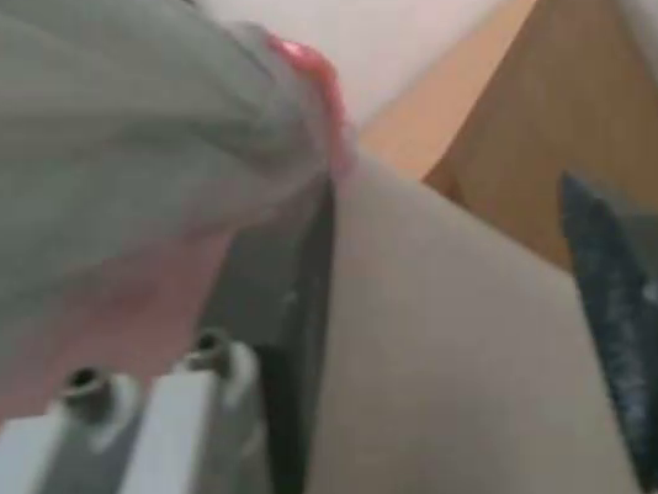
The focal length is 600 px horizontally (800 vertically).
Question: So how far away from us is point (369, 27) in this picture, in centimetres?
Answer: 70.5

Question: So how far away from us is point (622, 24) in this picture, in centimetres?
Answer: 54.2

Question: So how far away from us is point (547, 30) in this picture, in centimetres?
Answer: 43.9

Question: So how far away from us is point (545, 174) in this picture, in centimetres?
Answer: 38.5

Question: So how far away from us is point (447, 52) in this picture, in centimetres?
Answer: 66.4

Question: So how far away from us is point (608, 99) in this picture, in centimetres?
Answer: 47.5

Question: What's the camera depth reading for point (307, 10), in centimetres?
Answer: 74.2

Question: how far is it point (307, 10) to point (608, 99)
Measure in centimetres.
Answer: 39.3

